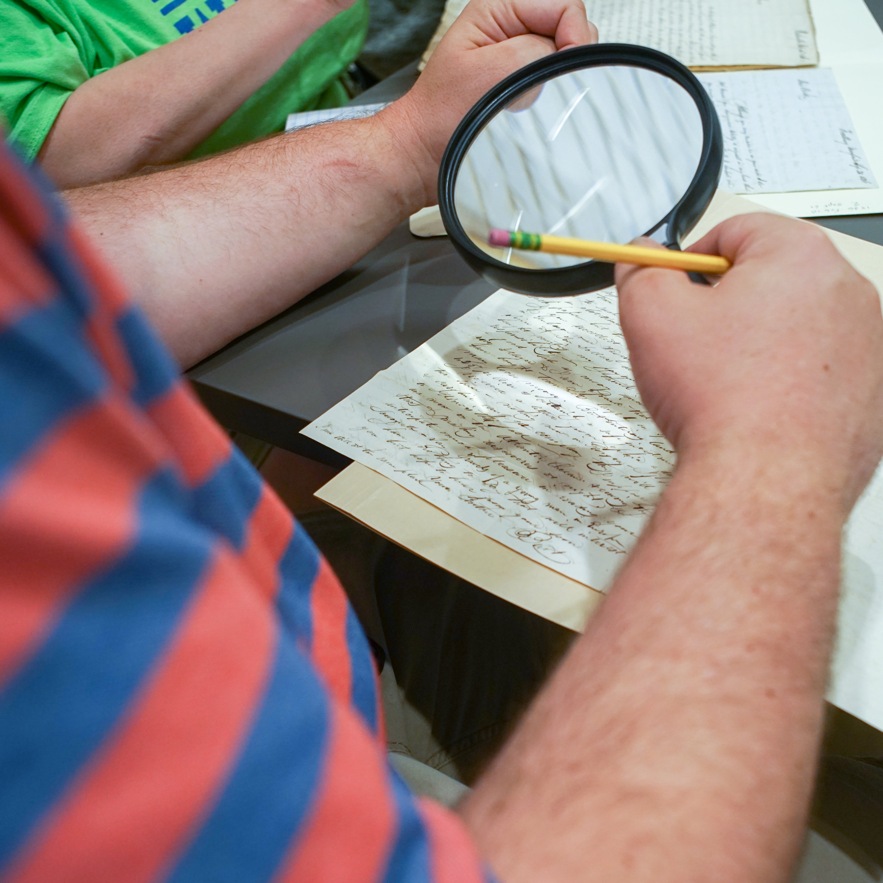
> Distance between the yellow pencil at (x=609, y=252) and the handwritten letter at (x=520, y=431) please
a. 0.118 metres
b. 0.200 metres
a
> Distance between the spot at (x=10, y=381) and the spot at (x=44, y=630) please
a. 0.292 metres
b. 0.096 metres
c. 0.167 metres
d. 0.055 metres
d
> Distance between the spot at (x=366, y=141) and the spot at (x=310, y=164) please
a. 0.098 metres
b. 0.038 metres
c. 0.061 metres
b
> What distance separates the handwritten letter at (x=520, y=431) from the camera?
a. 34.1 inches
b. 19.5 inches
b
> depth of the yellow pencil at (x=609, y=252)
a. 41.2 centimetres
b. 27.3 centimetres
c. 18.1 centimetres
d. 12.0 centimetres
a
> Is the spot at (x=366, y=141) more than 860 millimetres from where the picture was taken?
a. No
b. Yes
a
